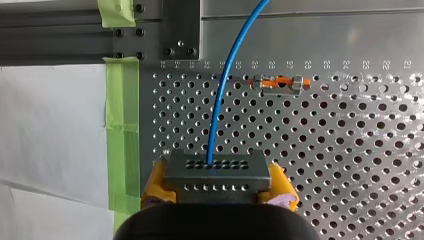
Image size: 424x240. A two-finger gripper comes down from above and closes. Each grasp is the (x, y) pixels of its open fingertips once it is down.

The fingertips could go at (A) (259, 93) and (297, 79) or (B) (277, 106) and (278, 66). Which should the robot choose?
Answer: B

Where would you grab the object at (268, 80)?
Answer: [[281, 110], [283, 62]]

